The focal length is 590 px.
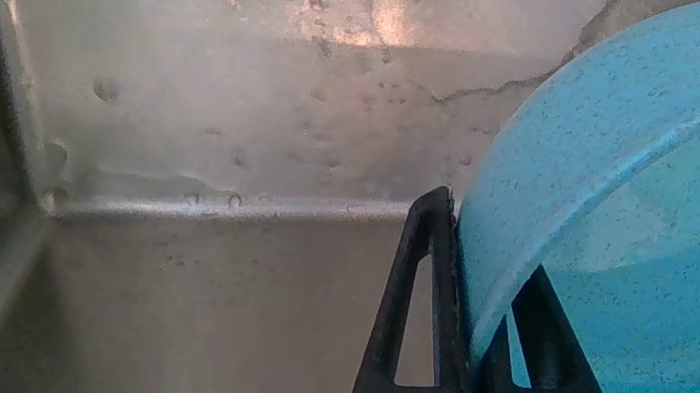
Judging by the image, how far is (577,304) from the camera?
15.2 centimetres

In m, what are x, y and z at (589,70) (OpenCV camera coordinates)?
(0.041, -0.022, 0.099)

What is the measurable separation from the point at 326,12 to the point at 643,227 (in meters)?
0.26

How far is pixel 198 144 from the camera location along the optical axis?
1.238 ft

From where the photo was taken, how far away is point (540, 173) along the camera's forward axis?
0.289ft

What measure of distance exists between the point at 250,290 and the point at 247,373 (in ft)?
0.20

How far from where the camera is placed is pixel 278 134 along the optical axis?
385 millimetres

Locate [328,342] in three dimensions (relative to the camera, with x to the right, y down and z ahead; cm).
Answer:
(-1.1, 8.2, 32.7)

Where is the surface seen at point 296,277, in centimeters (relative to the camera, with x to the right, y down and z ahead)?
(-3.3, 5.1, 36.6)

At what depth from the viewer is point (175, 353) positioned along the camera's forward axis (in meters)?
0.31

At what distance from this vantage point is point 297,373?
30.7 centimetres

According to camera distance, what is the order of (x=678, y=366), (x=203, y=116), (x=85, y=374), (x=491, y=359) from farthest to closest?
(x=203, y=116) → (x=85, y=374) → (x=678, y=366) → (x=491, y=359)

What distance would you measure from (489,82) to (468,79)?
0.052 feet

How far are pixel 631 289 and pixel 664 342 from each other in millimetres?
17

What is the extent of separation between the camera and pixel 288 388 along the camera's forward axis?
29.8cm

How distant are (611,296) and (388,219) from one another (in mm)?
275

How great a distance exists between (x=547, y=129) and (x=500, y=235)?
2.0cm

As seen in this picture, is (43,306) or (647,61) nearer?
(647,61)

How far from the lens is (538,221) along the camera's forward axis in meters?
0.08

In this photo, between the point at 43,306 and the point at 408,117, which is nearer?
the point at 43,306

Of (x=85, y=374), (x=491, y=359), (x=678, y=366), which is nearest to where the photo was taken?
(x=491, y=359)

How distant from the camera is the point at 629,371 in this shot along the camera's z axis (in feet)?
0.49
